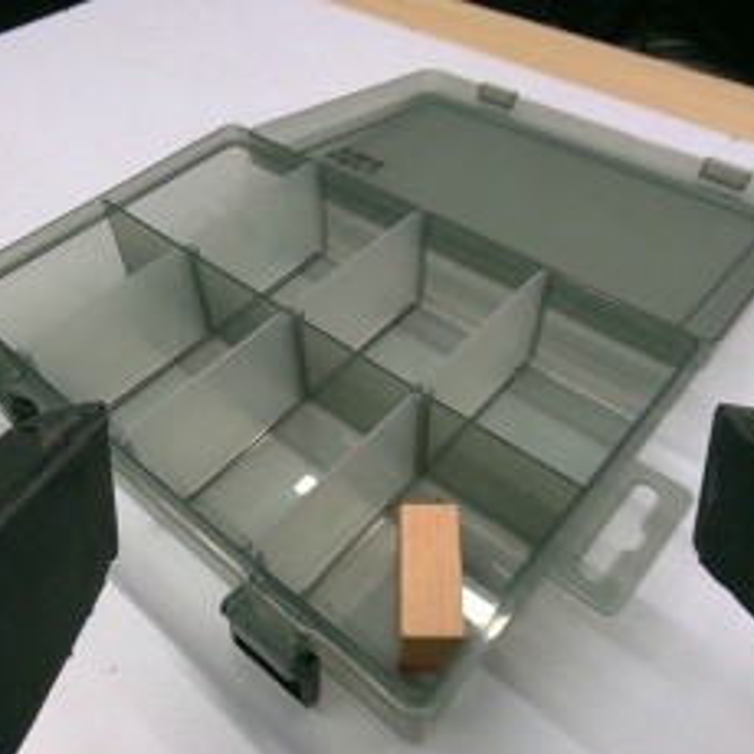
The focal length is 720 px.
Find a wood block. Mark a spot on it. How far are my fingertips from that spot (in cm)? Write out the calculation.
Where the fingertips would meet: pixel (399, 433), depth ≈ 11.2 cm
Wood block: pixel (431, 585), depth ≈ 16.9 cm
Ahead = object depth − fingertip depth = 16.9 − 11.2 = 5.7 cm
Right of the fingertips ≈ 1.2 cm
Down from the fingertips ≈ 3.9 cm
Total distance = √(ahead² + right² + down²) = √(5.7² + 1.2² + 3.9²) = 7.0 cm
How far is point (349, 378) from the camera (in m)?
0.210
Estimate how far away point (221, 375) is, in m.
0.199
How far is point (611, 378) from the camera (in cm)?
23.8
